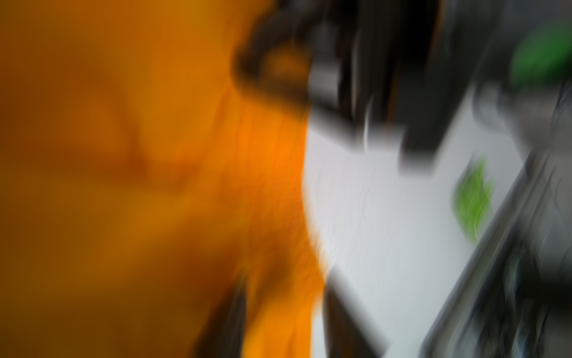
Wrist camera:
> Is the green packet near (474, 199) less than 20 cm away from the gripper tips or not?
No
